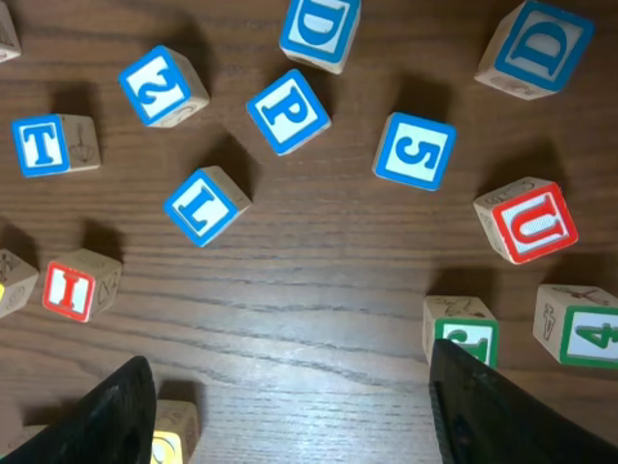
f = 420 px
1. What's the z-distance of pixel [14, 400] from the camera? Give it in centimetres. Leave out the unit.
28.5
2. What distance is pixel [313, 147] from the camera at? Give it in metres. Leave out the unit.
0.229
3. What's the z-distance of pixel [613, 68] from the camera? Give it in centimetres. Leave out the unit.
20.9
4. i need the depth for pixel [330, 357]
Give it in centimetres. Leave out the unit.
25.4
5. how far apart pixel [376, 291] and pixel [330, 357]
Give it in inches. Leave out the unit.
2.0
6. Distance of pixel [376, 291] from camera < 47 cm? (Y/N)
Y.
